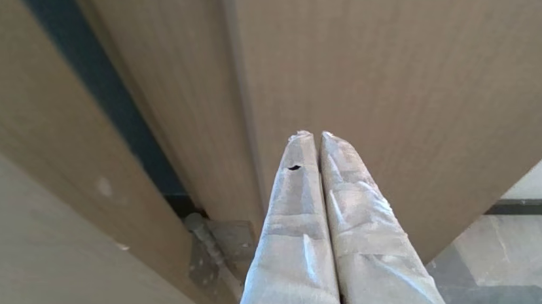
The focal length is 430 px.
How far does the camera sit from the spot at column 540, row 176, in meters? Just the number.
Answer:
0.646
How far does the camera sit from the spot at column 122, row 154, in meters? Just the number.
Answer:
0.269
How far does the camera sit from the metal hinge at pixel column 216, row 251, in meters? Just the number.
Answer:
0.492
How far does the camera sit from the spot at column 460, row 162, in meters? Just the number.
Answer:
0.276
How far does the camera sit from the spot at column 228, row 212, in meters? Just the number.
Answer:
0.409
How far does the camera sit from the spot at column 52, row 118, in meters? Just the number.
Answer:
0.199
